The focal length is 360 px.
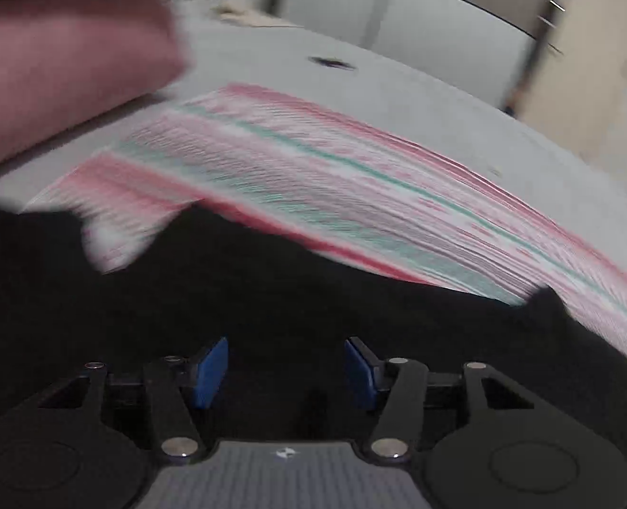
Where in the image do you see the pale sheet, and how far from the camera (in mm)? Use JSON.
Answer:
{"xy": [392, 80], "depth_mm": 811}

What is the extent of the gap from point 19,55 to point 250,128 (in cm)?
26.6

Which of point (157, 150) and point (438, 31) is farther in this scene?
point (438, 31)

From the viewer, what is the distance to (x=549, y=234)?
0.42m

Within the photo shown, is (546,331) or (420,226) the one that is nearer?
(546,331)

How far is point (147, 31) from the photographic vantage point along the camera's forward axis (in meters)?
0.31

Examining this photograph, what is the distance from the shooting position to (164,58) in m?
0.35

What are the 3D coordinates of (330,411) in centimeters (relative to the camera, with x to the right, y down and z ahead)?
(1.0, 7.9, 16.7)

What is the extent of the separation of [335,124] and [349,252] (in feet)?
0.84

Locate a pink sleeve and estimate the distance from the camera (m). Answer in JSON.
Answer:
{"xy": [35, 80], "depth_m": 0.218}

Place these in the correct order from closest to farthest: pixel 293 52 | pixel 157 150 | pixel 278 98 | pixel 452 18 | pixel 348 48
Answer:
pixel 157 150
pixel 278 98
pixel 293 52
pixel 348 48
pixel 452 18

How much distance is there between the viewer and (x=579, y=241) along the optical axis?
1.475 feet

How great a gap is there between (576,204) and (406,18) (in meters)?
1.52

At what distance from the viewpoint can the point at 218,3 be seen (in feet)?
3.61

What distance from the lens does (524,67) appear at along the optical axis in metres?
1.50

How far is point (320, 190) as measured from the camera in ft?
1.06

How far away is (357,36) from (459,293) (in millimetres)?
1941

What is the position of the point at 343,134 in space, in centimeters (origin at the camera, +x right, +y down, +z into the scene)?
(3.9, -15.4, 43.8)

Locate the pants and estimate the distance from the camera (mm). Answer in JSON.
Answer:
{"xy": [249, 280], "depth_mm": 194}

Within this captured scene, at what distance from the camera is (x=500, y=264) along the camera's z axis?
0.32 meters
